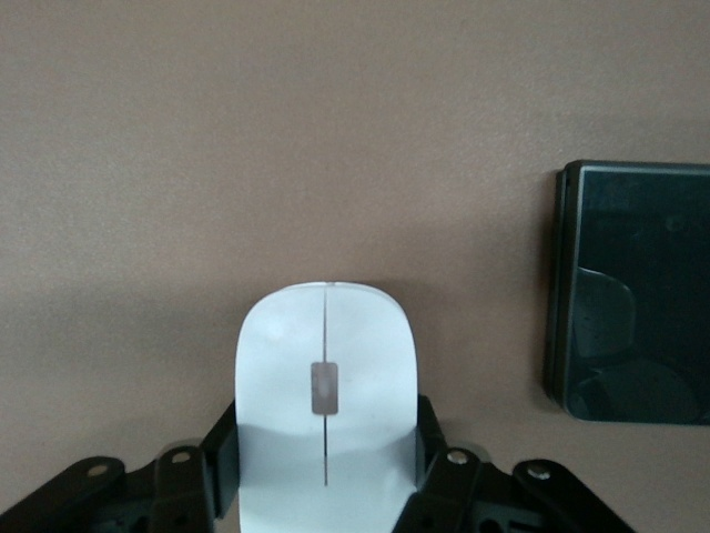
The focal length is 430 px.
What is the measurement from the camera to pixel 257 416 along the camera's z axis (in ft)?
0.43

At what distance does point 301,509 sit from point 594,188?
0.439ft

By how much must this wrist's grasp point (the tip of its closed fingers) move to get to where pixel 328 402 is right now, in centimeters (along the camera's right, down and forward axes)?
(0.1, -2.3, -3.5)

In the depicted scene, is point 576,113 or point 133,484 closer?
point 133,484

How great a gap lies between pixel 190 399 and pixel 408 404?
0.257 ft

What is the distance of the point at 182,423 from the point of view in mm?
153

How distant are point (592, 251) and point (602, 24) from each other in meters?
0.08

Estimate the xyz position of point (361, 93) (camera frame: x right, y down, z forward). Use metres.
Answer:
(0.001, -0.060, 0.144)

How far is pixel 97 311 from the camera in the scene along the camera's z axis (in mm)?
150

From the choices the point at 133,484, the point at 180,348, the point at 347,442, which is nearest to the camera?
the point at 133,484

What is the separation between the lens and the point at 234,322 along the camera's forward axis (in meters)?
0.15

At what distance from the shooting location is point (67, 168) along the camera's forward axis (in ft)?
0.48

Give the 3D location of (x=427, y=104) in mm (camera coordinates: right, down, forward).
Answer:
(23, -56, 144)

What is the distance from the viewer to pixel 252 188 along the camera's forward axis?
0.15 metres

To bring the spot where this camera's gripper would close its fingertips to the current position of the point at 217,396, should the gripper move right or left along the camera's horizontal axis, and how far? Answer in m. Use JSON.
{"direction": "left", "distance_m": 0.040}

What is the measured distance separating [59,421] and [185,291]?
0.220 feet

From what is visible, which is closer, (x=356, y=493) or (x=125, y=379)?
(x=356, y=493)

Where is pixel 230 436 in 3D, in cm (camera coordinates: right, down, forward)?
(-3.9, 5.0, 13.0)

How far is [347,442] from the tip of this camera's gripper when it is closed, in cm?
3.6

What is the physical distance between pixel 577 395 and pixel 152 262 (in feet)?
0.49

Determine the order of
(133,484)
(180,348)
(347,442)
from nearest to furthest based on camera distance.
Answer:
(133,484), (347,442), (180,348)

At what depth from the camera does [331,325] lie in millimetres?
129

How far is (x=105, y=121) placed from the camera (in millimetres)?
145

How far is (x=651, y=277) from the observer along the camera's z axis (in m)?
0.13
